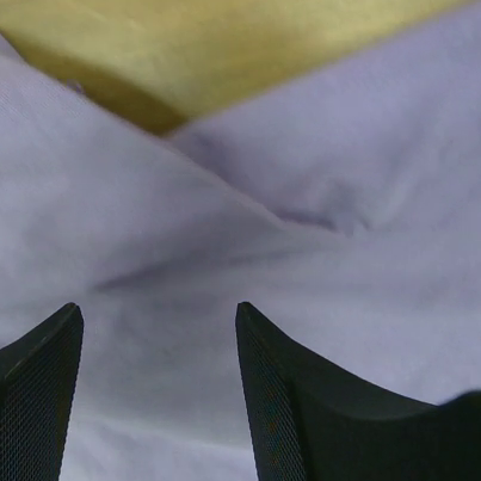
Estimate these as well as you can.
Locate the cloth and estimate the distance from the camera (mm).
(149, 203), 150 millimetres
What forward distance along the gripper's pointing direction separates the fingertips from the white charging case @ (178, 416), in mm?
This image doesn't seem to have a white charging case in it.
